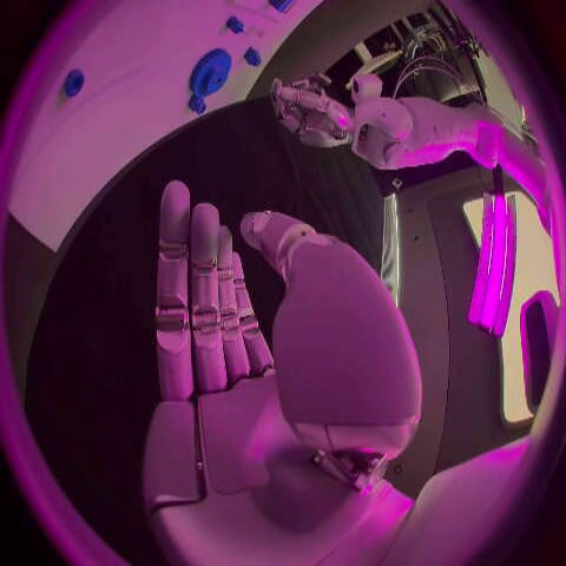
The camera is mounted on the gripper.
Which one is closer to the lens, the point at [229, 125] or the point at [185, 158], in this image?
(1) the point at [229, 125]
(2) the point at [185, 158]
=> (2) the point at [185, 158]
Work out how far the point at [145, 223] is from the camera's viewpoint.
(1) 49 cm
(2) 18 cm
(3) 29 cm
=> (2) 18 cm
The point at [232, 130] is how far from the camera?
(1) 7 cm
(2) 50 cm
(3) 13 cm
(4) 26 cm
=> (4) 26 cm
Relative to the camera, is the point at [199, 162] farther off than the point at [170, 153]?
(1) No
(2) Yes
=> (2) Yes
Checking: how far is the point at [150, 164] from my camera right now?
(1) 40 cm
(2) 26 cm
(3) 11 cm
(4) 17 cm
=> (4) 17 cm
